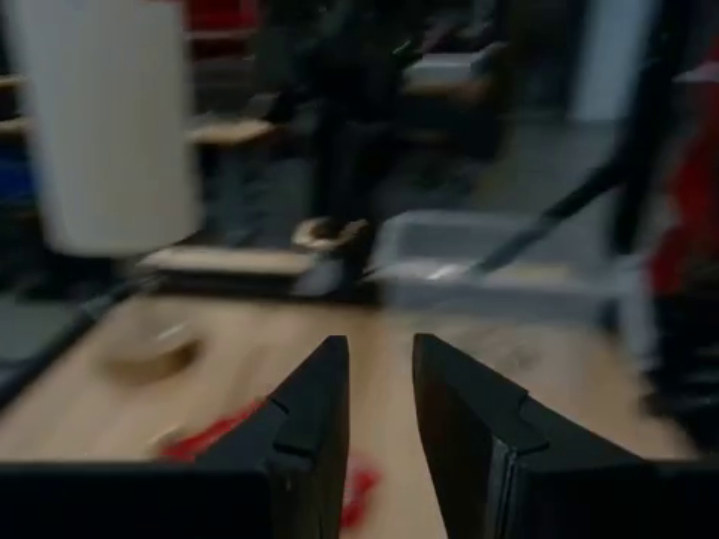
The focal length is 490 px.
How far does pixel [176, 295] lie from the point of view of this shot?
approx. 0.76 m
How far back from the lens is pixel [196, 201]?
approx. 0.56 m
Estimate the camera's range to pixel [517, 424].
approx. 0.07 m
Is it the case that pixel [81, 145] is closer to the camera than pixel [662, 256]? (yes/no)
yes
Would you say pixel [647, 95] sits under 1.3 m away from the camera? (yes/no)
yes
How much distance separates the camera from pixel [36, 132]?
approx. 0.45 m
